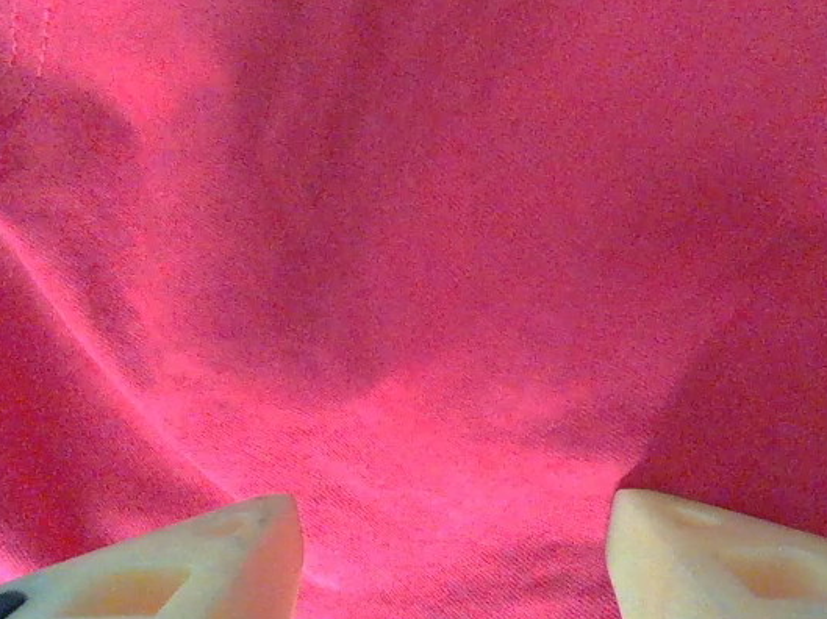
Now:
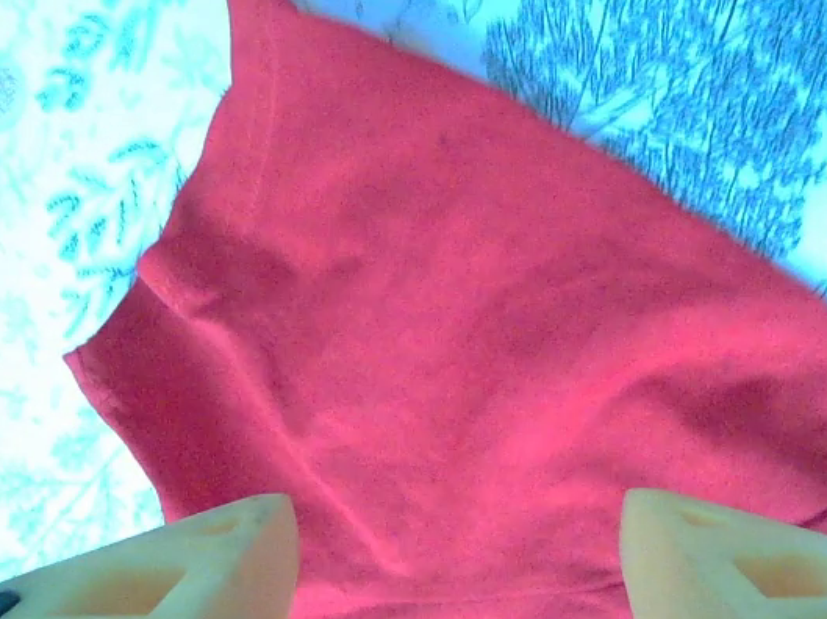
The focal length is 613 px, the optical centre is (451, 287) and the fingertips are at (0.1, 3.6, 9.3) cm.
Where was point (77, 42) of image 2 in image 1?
out of view
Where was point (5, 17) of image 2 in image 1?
out of view
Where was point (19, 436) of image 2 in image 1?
out of view
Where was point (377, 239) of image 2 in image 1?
[244, 57]
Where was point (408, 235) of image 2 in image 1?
[295, 48]
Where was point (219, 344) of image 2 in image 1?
[10, 248]
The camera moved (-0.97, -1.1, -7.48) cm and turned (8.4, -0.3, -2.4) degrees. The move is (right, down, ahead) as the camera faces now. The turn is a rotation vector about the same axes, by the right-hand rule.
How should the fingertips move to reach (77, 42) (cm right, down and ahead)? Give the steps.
In image 1: out of view, so can't triangulate
Estimated depth ~ 22.2 cm
Right of the camera ~ -13.8 cm
Down from the camera ~ -9.0 cm
From the fingertips = (right, down, depth) - fingertips = (-13.8, -9.0, 22.2) - (0.1, 3.6, 9.3) = (-13.9, -12.6, 12.9) cm
Between the fingers? no
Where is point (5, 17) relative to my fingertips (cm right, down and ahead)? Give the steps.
In image 1: out of view, so can't triangulate
Estimated depth ~ 23.7 cm
Right of the camera ~ -17.5 cm
Down from the camera ~ -10.6 cm
From the fingertips = (right, down, depth) - fingertips = (-17.5, -10.6, 23.7) - (0.1, 3.6, 9.3) = (-17.6, -14.2, 14.4) cm
Between the fingers? no
